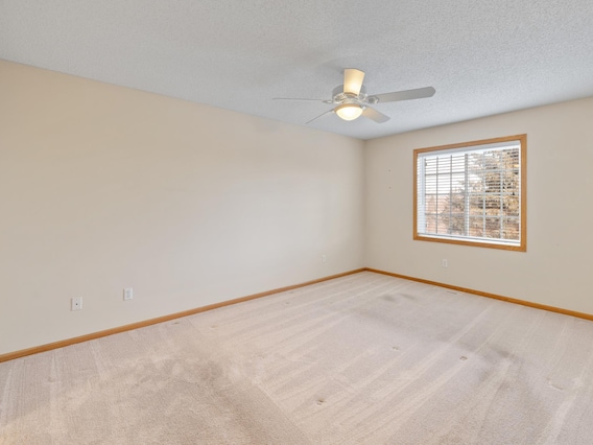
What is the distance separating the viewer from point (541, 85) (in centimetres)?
279

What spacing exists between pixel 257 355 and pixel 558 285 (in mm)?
3628

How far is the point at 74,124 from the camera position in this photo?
2.67 meters

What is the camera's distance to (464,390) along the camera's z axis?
2.00 metres

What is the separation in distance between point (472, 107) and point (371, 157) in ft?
6.71

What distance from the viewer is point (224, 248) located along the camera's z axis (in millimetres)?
3669

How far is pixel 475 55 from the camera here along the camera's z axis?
225cm

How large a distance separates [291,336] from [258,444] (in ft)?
4.18

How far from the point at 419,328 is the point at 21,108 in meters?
4.19

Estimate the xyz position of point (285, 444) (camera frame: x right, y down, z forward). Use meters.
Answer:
(-0.06, 1.21, 1.57)

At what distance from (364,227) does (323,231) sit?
112 centimetres

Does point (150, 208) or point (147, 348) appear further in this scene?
point (150, 208)

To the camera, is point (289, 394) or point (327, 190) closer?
point (289, 394)

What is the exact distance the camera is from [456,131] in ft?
13.8

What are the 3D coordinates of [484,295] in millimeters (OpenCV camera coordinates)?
(2655, 1021, 3992)

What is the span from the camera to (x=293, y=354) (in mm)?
2507

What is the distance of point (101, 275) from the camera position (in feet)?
9.31

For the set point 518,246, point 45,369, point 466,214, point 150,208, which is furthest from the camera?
point 466,214

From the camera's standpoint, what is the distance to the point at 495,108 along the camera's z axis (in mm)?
3506

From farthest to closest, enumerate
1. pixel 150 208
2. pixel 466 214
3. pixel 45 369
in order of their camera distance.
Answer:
pixel 466 214 > pixel 150 208 > pixel 45 369

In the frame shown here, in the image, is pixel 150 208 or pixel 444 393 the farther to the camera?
pixel 150 208

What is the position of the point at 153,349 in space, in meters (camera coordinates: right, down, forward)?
(-1.28, 1.14, 2.61)

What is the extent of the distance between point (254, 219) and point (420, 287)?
275 centimetres
